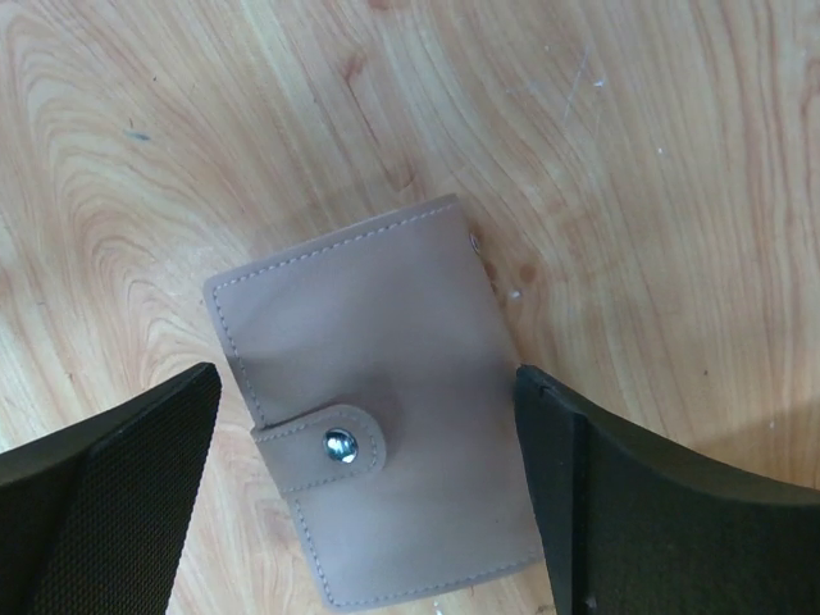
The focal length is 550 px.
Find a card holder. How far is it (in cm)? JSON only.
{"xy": [360, 327], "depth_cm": 14.5}
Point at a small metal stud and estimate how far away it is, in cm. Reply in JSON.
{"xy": [342, 449], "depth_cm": 14.7}
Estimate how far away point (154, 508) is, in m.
0.108
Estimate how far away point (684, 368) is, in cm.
16.2
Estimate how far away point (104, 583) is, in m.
0.090
